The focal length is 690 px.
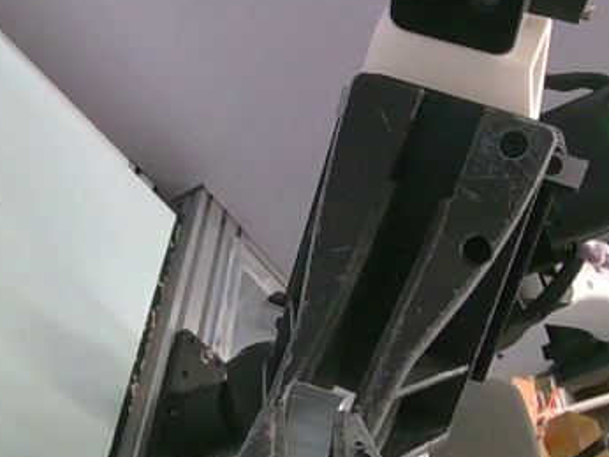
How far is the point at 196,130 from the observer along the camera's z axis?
679mm

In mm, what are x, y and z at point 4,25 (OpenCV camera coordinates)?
(-263, -178, 610)

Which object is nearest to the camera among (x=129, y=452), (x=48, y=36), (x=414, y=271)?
(x=414, y=271)

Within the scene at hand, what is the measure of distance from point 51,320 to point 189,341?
132 millimetres

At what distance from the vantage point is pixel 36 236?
51.9 centimetres

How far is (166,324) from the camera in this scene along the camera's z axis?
598 mm

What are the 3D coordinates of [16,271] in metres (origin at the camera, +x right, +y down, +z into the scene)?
(-0.205, 0.031, 0.492)

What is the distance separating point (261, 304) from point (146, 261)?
0.162 m

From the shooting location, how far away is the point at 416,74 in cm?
21.3

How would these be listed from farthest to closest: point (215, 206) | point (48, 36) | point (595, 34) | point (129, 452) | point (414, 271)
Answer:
1. point (215, 206)
2. point (48, 36)
3. point (595, 34)
4. point (129, 452)
5. point (414, 271)

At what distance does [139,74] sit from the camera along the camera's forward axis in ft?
2.104

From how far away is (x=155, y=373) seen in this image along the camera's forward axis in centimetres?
56.3

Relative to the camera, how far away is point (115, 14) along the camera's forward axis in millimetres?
603

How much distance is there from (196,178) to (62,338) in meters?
0.261

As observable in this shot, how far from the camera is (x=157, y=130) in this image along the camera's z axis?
68.1cm

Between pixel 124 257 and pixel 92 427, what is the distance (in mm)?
154

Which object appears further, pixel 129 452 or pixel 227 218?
pixel 227 218

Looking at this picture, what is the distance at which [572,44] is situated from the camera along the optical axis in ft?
1.904

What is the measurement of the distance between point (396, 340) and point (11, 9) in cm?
56.2

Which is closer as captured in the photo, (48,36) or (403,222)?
(403,222)

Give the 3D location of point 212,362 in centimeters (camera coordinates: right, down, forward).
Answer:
(-8.3, 12.1, 61.5)

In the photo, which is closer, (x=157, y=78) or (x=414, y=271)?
(x=414, y=271)

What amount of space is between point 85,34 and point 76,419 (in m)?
0.335
